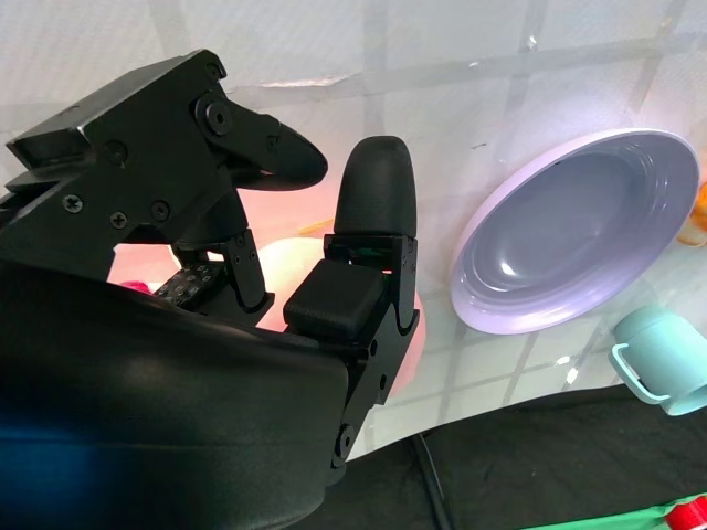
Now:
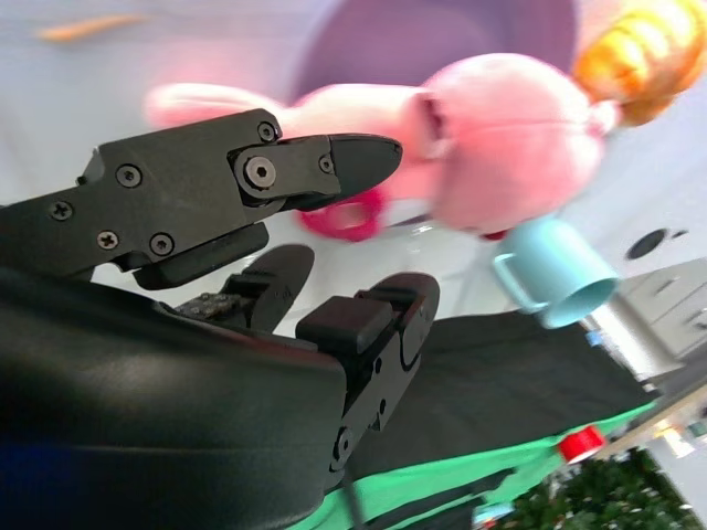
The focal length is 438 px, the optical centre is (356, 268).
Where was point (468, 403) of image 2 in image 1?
[567, 467]
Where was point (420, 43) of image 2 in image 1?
[559, 192]
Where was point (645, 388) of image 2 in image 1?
out of view
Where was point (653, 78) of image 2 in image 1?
out of view
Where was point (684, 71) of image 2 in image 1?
out of view
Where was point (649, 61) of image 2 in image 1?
out of view
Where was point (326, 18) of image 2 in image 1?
[488, 185]
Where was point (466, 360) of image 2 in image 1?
[561, 422]
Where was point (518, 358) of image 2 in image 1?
[615, 420]
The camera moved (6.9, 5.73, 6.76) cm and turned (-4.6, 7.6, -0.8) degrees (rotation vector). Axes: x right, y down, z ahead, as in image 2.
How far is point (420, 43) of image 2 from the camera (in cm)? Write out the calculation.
Same point in image 1: (559, 192)
Lens distortion: small
Without the rotation = (559, 192) rotated by (4.6, -7.6, 0.8) degrees = (496, 162)
Parallax in y = 162 - 43 = 119 px
Pixels from centre = 162 - 268 = -106 px
Depth = (focal length * move down - pixels from centre * move ahead) / parallax = (438 * 5.73 - (-106) * 6.76) / 119 = (2509.74 - (-716.56)) / 119 = 3226.3 / 119 = 27.1 cm
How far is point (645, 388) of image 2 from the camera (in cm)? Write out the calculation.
Same point in image 1: out of view, so can't triangulate
Depth ~ 94.3 cm
